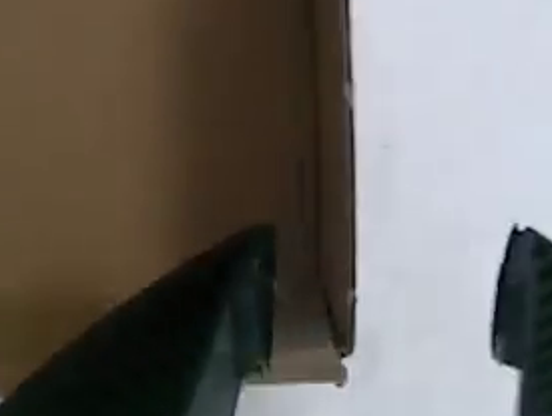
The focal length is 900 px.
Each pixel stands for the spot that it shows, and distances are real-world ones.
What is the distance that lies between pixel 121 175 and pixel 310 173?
0.038m

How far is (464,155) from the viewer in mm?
187

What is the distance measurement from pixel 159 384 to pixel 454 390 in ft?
0.323

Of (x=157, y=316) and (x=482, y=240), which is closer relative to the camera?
(x=157, y=316)

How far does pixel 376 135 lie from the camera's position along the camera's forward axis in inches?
7.35

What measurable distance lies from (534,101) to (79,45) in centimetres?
9.5

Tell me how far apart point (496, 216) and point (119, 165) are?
7.8cm

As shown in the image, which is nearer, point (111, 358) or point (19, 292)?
point (111, 358)

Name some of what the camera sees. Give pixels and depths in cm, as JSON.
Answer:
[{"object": "box wall", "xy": [328, 47], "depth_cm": 16.8}]

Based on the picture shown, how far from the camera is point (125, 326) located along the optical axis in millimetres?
112

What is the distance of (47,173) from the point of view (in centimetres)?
18.7

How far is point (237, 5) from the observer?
7.30 inches

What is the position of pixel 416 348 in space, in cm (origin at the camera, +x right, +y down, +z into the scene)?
(2.9, 2.9, 18.6)

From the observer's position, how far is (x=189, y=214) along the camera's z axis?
186 mm

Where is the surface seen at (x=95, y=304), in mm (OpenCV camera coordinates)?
(-36, 19, 184)

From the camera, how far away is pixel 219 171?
0.186 metres

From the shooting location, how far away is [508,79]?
18.7 cm
